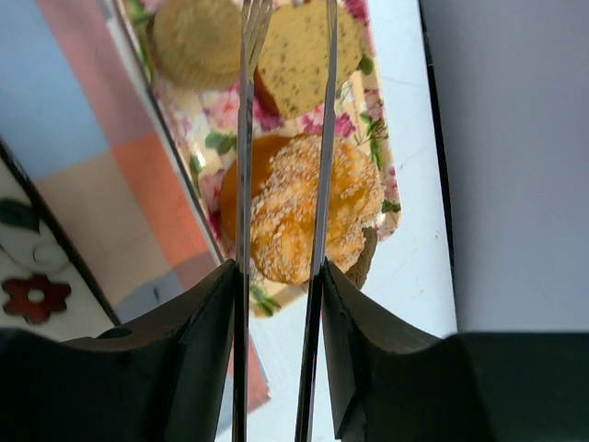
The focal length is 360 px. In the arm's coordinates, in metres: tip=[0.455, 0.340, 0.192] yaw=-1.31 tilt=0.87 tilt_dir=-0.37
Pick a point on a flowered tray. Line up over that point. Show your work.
Flowered tray: pixel (201, 120)
Spot straight below the gripper: (166, 208)
Gap right in the image ≈ 0.031 m
Gap up in the image ≈ 0.067 m
Image right, in the arm's axes = (cos(yaw), sin(yaw)) = (cos(-1.31), sin(-1.31)) = (0.258, -0.966)
Image up, in the arm's axes = (-sin(yaw), cos(yaw)) = (0.966, 0.258)
Move = gap right × image right + gap up × image up = 0.031 × (0.258, -0.966) + 0.067 × (0.966, 0.258) = (0.073, -0.013) m
Goal = tip + move = (0.455, 0.340) + (0.073, -0.013) = (0.528, 0.327) m
Length of the move = √(0.073² + (-0.013)²) = 0.074 m
Lined up already (within 0.02 m)? 0.074 ≥ 0.02, so no
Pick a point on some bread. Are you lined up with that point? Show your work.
Bread: pixel (291, 73)
Spot straight below the gripper: (166, 208)
Gap right in the image ≈ 0.097 m
Gap up in the image ≈ 0.106 m
Image right, in the arm's axes = (cos(yaw), sin(yaw)) = (cos(-1.31), sin(-1.31)) = (0.258, -0.966)
Image up, in the arm's axes = (-sin(yaw), cos(yaw)) = (0.966, 0.258)
Move = gap right × image right + gap up × image up = 0.097 × (0.258, -0.966) + 0.106 × (0.966, 0.258) = (0.127, -0.066) m
Goal = tip + move = (0.455, 0.340) + (0.127, -0.066) = (0.582, 0.274) m
Length of the move = √(0.127² + (-0.066)²) = 0.143 m
Lined up (within 0.02 m)? 0.143 ≥ 0.02, so no
